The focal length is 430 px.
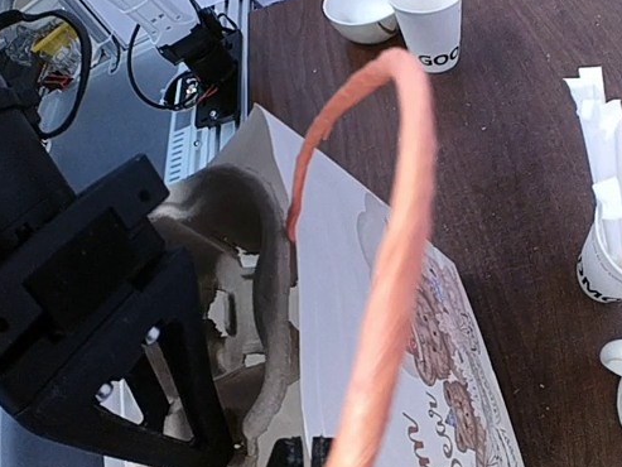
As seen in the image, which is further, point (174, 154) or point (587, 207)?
point (174, 154)

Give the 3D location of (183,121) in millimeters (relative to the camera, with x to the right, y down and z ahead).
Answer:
(-189, -165, 602)

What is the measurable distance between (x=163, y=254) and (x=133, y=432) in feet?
0.17

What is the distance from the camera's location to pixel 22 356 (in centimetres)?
7.7

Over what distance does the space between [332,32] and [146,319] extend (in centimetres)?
58.1

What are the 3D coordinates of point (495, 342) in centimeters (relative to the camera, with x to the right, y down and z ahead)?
(16.9, 10.0, 36.1)

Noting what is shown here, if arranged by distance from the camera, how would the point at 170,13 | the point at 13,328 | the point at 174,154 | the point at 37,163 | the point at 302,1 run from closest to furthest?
the point at 13,328 → the point at 37,163 → the point at 170,13 → the point at 174,154 → the point at 302,1

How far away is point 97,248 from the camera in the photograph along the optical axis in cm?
8.7

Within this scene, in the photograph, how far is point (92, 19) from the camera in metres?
0.69

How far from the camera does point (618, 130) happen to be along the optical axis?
0.19m

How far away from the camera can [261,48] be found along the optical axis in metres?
0.62

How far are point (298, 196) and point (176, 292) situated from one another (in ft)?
0.18

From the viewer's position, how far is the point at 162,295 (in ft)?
0.36

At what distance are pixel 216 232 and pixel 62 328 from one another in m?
0.10

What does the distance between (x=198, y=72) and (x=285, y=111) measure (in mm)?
151

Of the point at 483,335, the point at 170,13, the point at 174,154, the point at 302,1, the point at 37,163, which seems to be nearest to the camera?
the point at 37,163

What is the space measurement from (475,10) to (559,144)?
248 mm

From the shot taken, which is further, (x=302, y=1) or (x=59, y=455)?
(x=302, y=1)

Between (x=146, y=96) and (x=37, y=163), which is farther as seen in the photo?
(x=146, y=96)

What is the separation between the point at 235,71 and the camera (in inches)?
23.54

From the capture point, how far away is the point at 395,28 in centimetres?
51.2

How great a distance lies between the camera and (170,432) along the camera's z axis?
150 mm

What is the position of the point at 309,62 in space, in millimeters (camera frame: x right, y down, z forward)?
(-1, -241, 573)
